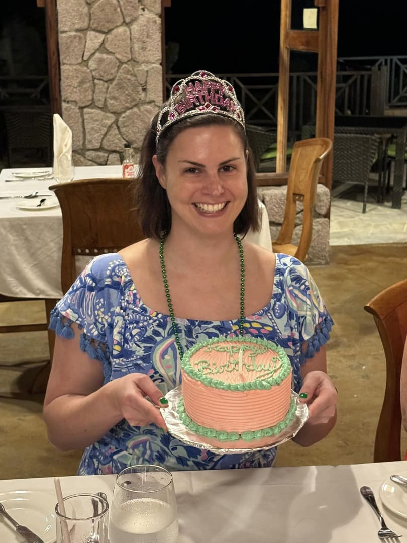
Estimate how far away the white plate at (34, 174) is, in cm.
418.4
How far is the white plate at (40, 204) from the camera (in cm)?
312.9
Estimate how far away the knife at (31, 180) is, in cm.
411.7
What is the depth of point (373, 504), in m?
1.108
